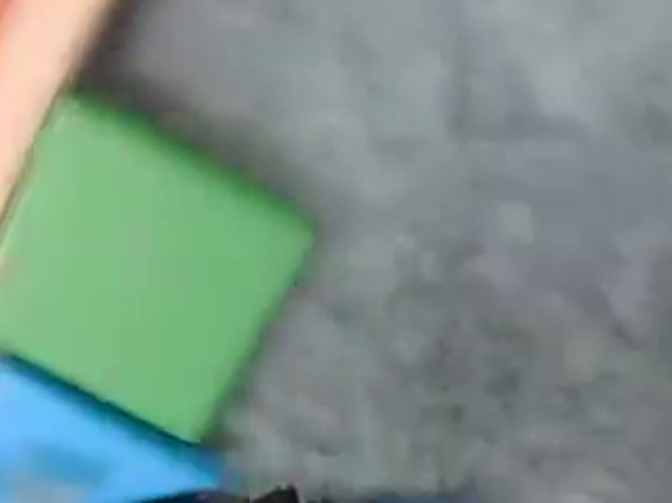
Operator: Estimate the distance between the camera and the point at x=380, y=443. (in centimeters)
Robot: 15.0
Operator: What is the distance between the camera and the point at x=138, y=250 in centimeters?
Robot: 13.3
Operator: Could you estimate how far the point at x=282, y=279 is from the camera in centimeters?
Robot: 13.4
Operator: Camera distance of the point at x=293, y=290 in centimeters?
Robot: 14.5
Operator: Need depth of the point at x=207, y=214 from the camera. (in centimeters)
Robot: 13.2
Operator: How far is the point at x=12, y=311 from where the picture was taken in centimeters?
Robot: 13.6
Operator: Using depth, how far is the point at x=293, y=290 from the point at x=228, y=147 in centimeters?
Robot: 2.2
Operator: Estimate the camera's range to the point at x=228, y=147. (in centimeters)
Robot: 14.0
